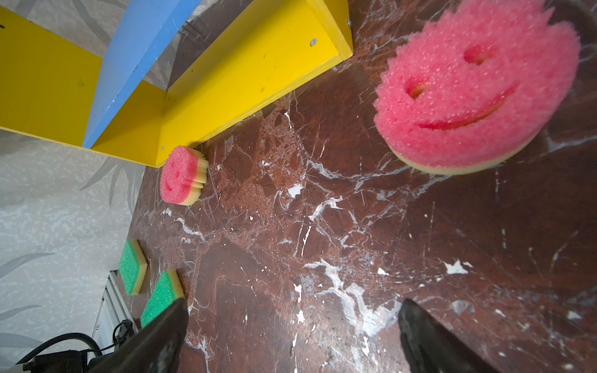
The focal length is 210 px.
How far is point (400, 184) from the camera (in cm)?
17.8
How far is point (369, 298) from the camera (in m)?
0.177
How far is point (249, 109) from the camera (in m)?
0.318
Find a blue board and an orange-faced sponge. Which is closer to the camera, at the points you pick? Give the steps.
Blue board: pixel (152, 22), depth ≈ 21.9 cm
Orange-faced sponge: pixel (183, 180), depth ≈ 35.5 cm
Depths: 21.9 < 35.5
Closer to the camera: blue board
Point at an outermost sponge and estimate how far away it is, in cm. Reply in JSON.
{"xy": [133, 263], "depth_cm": 46.8}
